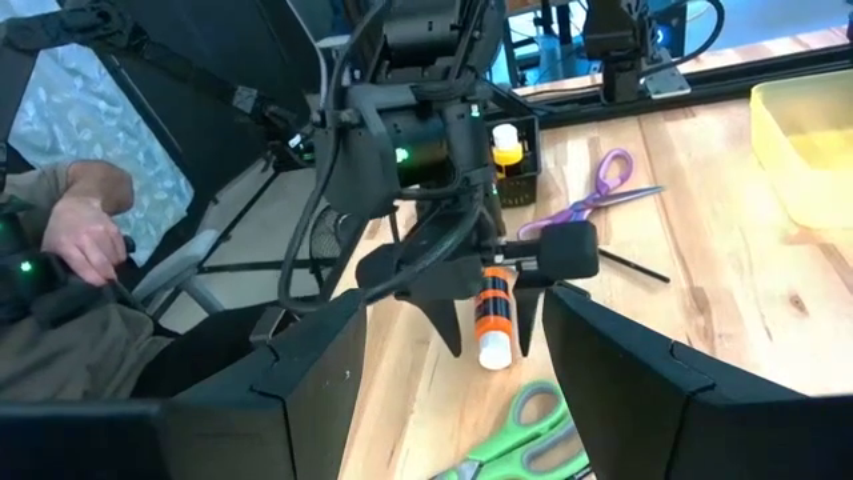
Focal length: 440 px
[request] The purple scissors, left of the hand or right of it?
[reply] Measured against the claw, the purple scissors lie right.
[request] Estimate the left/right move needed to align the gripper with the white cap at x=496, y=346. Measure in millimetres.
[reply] With respect to the gripper tips, the lateral displacement of the white cap at x=496, y=346 is 48mm right.
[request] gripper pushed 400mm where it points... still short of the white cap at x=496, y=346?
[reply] No
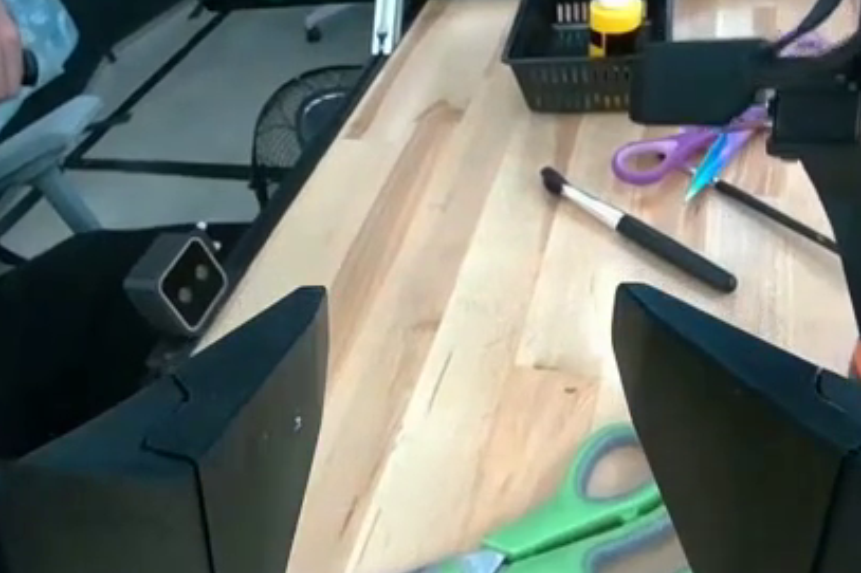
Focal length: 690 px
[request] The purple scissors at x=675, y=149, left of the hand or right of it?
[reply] Measured against the claw, the purple scissors at x=675, y=149 lie right.
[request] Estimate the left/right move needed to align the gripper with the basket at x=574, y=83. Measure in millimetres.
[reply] With respect to the gripper tips, the lateral displacement of the basket is 93mm right.
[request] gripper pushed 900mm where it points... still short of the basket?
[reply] No
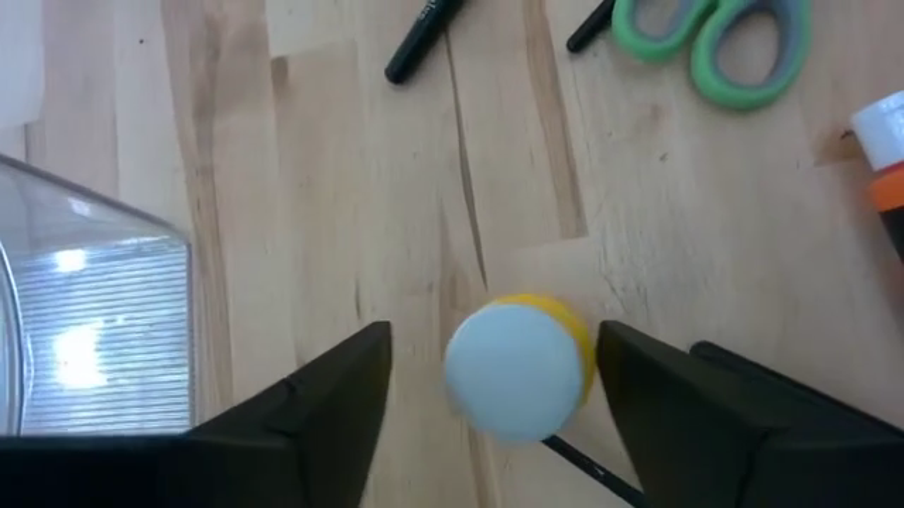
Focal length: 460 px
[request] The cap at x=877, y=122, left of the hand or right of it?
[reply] Measured against the claw, the cap at x=877, y=122 lies right.
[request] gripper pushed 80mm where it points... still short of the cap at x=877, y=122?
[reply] No
